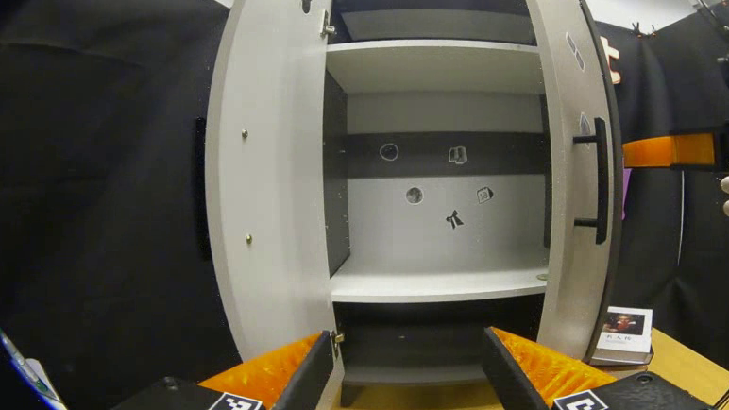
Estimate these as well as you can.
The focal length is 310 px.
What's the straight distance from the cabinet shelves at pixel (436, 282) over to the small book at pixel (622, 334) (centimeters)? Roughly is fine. 47
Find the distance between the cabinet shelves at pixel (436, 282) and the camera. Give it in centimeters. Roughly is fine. 52
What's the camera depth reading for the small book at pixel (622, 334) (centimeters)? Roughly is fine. 43
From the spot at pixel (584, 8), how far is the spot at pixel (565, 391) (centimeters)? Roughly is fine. 64
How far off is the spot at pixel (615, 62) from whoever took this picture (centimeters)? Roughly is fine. 74
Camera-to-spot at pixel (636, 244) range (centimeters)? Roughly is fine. 76
